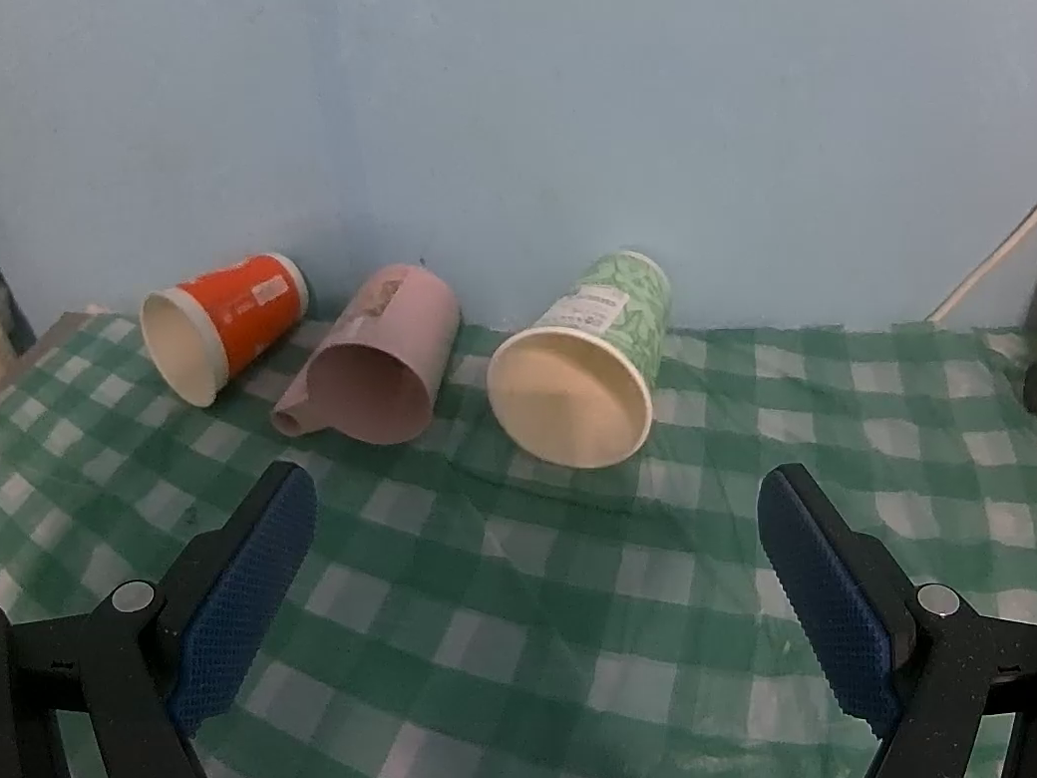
Question: To tow the orange paper cup at x=211, y=324 toward the nearer side edge of the picture, do you pull it left?
A. no
B. yes
Answer: B

Question: Nudging the orange paper cup at x=211, y=324 so it sits further from the image's vertical centre line means moving it which way, left or right?
A. right
B. left
Answer: B

Question: If I want to set a napkin beside the pink cup at x=372, y=378 on the side facing the green paper cup at x=571, y=383, which side of the pink cup at x=372, y=378 is that in the image, right or left?
A. left
B. right
Answer: B

Question: Looking at this photo, which side of the green paper cup at x=571, y=383 holds the pink cup at x=372, y=378, left or right?
A. left
B. right
Answer: A

